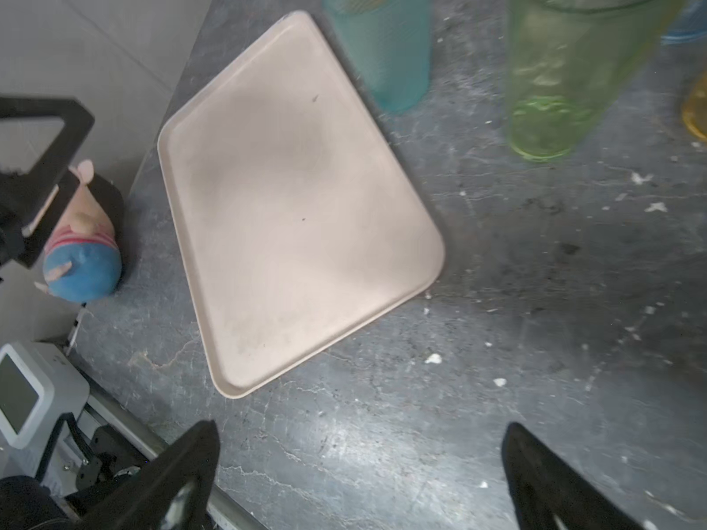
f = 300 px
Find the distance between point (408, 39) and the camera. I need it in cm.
22.6 cm

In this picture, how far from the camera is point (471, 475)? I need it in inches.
8.9 in

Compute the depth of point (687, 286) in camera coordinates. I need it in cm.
20.1 cm

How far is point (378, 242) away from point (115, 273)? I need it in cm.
35.2 cm

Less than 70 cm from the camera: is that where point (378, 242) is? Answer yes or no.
Yes

